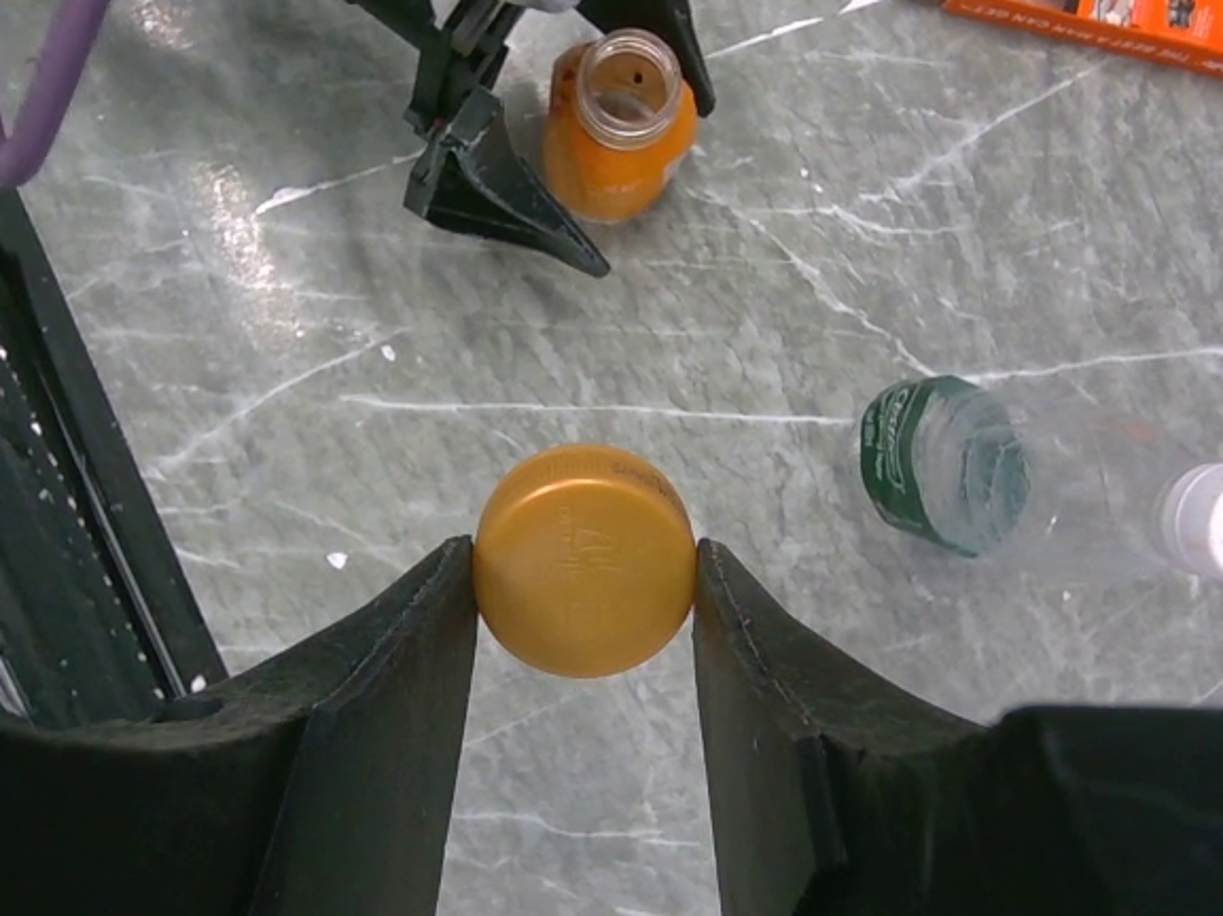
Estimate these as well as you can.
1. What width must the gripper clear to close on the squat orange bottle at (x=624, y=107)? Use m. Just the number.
0.060
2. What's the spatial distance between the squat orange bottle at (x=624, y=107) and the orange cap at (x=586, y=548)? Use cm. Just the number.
22.9
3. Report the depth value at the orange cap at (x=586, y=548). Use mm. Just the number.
142
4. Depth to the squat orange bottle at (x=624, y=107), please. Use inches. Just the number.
12.4
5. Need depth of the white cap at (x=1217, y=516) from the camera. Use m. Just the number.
0.216
